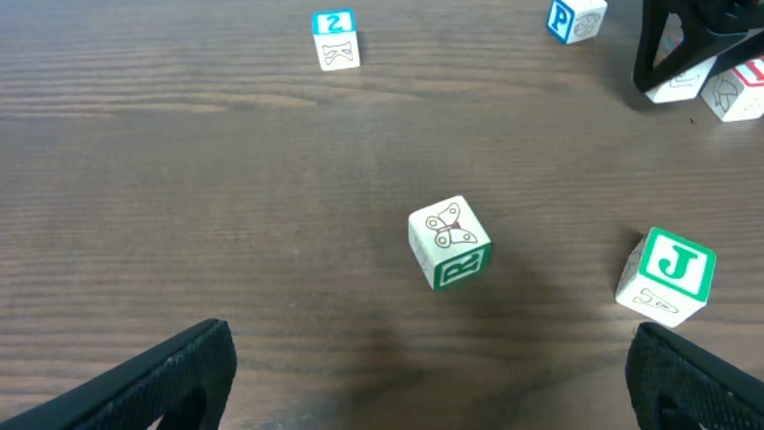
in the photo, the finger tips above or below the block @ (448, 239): below
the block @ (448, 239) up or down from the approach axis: down
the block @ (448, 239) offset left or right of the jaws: 0.011 m right
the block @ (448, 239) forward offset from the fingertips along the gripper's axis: 0.099 m
